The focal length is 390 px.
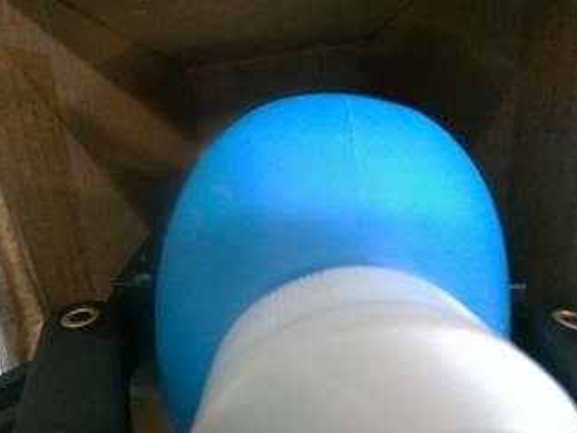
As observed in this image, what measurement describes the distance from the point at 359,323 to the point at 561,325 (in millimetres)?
49

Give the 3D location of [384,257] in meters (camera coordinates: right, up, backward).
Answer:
(0.018, -0.008, -0.076)

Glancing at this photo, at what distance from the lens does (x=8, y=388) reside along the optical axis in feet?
0.233

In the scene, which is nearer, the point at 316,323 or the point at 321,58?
the point at 316,323

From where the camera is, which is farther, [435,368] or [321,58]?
[321,58]

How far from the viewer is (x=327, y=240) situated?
0.075 metres

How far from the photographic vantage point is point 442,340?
0.056m

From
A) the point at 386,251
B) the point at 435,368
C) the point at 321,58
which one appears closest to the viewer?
the point at 435,368

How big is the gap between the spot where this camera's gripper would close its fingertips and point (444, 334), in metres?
0.061

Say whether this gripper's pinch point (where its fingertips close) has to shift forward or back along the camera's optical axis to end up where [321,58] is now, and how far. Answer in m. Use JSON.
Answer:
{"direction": "forward", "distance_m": 0.087}

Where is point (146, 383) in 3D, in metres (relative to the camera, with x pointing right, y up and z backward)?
(-0.033, -0.039, -0.088)

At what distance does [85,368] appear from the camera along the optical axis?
0.216 ft

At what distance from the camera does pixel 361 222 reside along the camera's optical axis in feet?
0.247

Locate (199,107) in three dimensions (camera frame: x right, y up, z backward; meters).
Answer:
(-0.047, 0.057, -0.203)

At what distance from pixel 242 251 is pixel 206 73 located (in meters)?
0.152

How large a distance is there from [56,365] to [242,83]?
0.547 ft

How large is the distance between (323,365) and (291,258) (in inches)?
0.97

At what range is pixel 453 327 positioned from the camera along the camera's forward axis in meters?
0.059

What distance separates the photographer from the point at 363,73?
0.662 ft

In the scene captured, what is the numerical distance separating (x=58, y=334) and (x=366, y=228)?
0.063 meters

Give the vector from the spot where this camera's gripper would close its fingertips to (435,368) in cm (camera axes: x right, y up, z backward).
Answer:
(1.8, -1.2, 6.1)

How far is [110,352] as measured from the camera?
0.070 meters

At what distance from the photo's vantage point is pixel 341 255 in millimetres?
75

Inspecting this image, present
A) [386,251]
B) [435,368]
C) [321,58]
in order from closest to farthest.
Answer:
1. [435,368]
2. [386,251]
3. [321,58]
